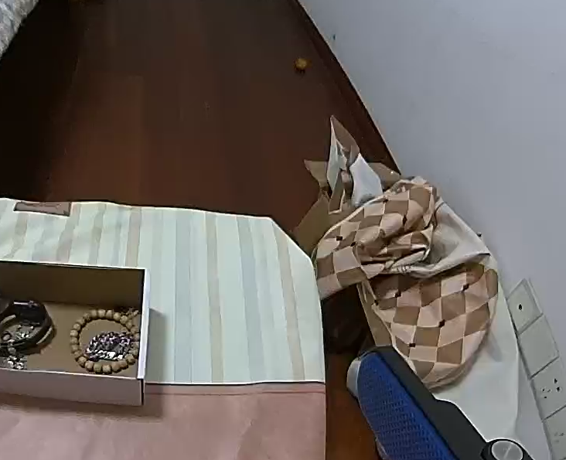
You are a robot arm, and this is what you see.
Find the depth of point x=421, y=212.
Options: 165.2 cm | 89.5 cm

89.5 cm

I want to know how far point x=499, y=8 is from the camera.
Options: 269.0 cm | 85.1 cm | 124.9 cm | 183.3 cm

85.1 cm

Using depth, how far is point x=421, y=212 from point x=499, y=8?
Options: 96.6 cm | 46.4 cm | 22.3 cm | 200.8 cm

46.4 cm

